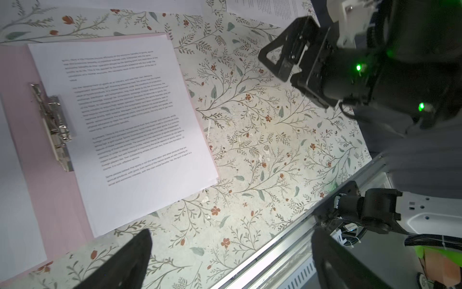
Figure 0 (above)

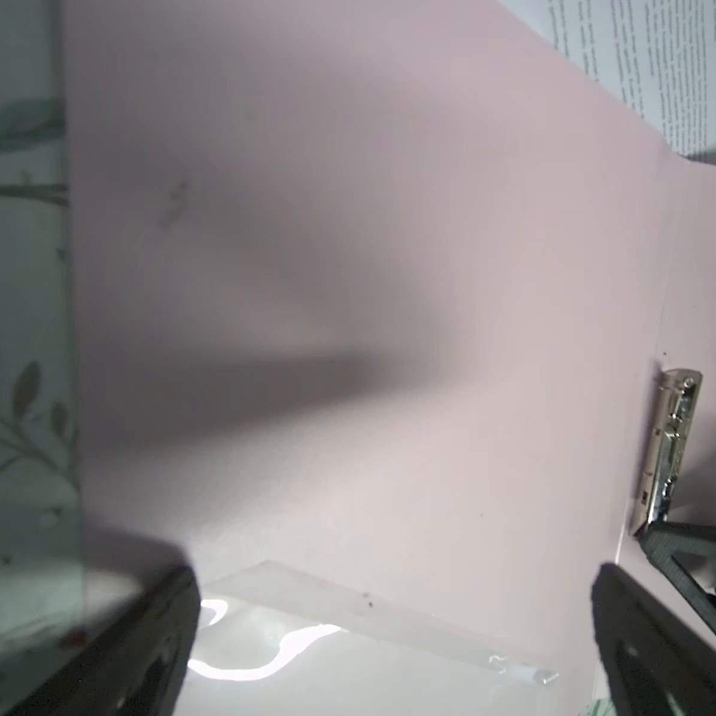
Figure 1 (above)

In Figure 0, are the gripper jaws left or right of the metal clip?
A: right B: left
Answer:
A
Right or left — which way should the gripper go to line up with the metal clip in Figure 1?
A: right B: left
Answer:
A
